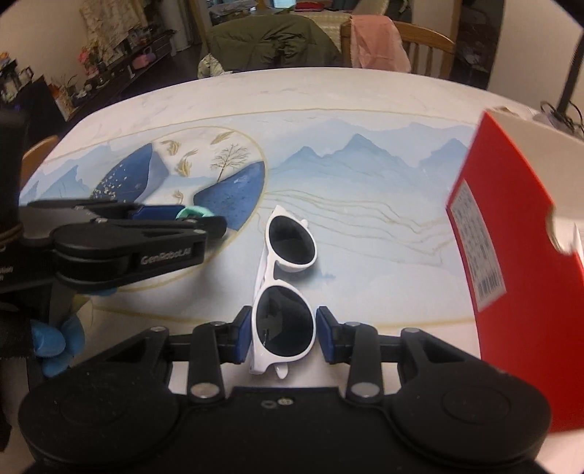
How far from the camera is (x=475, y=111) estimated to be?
33.7 centimetres

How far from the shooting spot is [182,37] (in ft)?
10.36

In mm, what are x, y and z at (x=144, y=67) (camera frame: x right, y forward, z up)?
(-1875, 2631, 2406)

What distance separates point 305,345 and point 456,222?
0.17 meters

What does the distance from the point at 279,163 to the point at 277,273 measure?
14.0cm

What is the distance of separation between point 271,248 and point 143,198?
0.20m

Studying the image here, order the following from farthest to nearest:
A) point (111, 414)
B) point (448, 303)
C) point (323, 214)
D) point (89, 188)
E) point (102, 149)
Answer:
point (102, 149)
point (89, 188)
point (323, 214)
point (448, 303)
point (111, 414)

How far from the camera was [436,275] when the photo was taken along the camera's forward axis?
0.639 ft

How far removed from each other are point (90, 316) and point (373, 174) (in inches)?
12.21

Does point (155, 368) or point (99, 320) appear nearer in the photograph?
point (155, 368)

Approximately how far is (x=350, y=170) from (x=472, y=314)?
18.0cm

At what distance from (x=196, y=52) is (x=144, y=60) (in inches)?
34.40

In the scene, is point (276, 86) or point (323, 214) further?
point (276, 86)

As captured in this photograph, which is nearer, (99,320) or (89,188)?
(99,320)

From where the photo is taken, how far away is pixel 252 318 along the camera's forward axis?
12.9 centimetres

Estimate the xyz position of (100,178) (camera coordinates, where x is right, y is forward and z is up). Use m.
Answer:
(-0.269, 0.317, 0.102)

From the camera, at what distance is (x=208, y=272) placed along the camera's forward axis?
216 mm

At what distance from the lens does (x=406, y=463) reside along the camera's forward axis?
0.03m

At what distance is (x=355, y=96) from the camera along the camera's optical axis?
1.178 feet

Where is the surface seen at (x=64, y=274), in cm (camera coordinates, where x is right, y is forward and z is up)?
(-9.7, 8.9, -1.1)

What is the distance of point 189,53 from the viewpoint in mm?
3160

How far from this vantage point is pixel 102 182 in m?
0.31

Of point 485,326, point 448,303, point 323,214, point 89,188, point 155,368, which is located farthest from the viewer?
point 89,188
